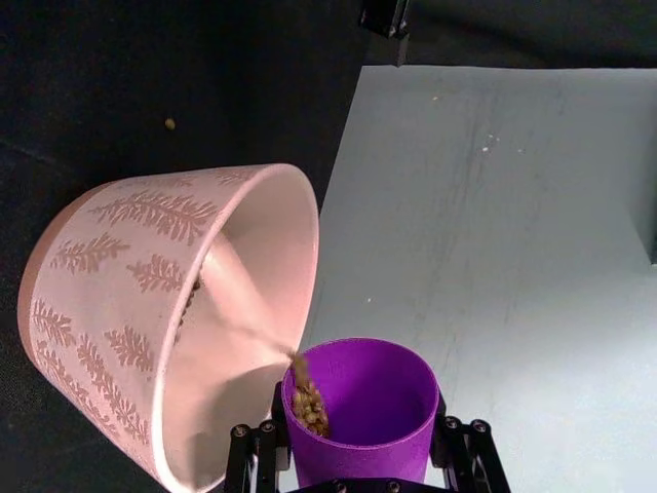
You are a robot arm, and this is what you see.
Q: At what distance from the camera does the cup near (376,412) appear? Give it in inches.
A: ~6.5 inches.
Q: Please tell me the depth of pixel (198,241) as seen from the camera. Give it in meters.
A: ~0.118 meters.
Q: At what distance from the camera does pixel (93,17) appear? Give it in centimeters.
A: ~15.4 centimeters.
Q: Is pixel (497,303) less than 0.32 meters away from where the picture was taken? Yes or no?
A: No.
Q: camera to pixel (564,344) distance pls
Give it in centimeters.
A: ~64.9 centimeters.
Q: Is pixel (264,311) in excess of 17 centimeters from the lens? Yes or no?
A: Yes.
